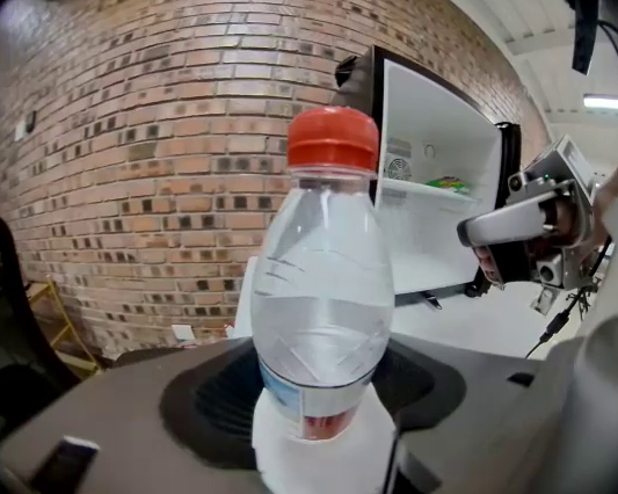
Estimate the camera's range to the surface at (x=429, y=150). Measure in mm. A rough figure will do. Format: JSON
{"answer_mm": 438}

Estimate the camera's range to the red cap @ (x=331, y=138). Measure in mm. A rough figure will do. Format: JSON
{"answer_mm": 41}

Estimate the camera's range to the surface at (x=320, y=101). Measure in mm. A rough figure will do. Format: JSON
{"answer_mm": 454}

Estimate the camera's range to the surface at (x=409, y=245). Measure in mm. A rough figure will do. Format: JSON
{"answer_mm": 533}

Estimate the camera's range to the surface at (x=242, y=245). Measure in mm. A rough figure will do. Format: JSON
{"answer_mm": 559}

